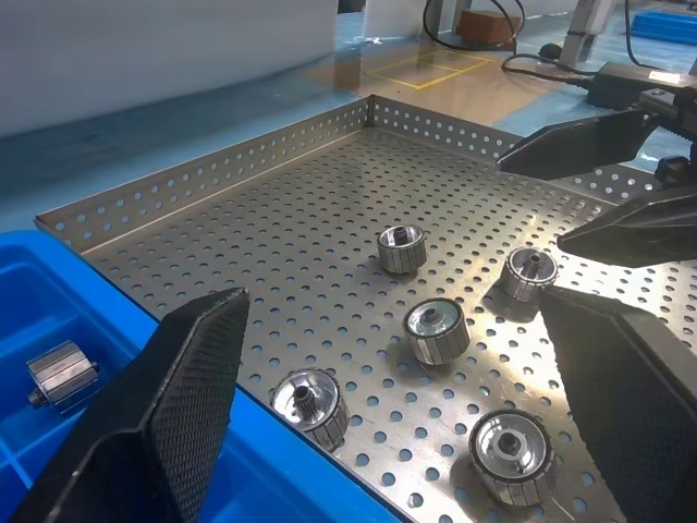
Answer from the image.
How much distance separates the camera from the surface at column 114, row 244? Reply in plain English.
It's 34.0 centimeters away.
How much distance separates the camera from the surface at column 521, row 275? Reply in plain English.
It's 29.2 centimeters away.
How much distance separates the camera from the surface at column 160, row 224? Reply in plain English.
It's 36.3 centimeters away.
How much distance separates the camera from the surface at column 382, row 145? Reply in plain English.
It's 51.3 centimeters away.
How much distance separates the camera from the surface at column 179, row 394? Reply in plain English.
It's 6.6 centimeters away.
